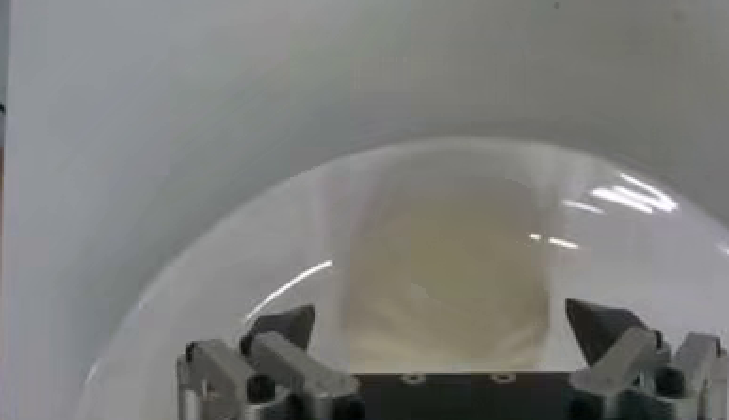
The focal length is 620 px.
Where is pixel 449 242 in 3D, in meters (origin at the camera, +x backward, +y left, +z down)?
(-0.234, -0.032, 0.012)

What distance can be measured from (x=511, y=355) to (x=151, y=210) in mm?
154

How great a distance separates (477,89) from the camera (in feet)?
0.810

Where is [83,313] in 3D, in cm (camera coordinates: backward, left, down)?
(-26.0, 11.2, 4.1)

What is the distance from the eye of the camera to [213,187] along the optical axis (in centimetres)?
25.4

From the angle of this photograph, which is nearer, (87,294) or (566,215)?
(566,215)

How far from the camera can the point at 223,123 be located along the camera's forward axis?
25.1 cm

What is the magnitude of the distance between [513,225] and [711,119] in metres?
0.099

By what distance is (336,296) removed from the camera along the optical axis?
242mm

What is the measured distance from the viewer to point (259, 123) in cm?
25.1

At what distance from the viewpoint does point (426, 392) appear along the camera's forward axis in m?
0.160

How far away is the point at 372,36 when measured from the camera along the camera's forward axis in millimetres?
246

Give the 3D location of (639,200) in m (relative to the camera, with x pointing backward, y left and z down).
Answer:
(-0.221, -0.101, -0.003)

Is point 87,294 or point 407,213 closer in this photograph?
point 407,213

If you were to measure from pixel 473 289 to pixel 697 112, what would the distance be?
0.119 metres

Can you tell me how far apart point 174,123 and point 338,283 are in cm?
9.1

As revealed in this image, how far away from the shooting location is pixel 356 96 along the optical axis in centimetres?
24.9

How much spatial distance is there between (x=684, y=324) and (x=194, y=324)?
0.187 meters

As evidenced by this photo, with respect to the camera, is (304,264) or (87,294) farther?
(87,294)

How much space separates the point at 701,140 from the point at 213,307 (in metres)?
0.206

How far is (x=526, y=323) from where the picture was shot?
0.243 meters
